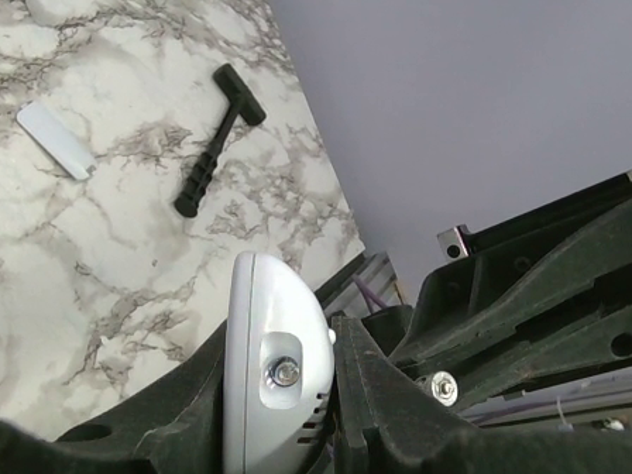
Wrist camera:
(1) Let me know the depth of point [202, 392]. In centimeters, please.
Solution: Around 9 centimeters.
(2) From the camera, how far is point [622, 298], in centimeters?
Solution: Point [622, 298] sits about 19 centimeters away.
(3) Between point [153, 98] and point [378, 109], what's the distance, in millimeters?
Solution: Approximately 380 millimeters.
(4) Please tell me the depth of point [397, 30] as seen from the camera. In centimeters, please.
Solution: Depth: 76 centimeters.
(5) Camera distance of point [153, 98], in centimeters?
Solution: About 51 centimeters.
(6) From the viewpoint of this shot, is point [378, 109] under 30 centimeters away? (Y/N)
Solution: N
